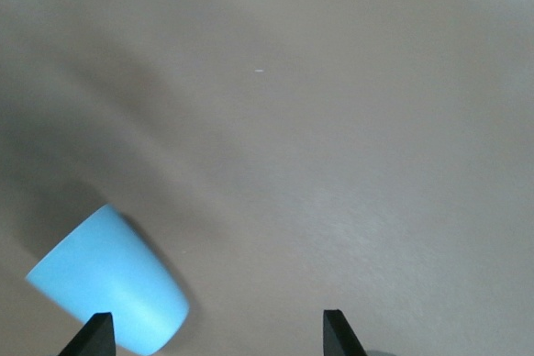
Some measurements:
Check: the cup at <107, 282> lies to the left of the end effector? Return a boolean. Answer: True
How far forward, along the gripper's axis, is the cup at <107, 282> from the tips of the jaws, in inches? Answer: 3.2
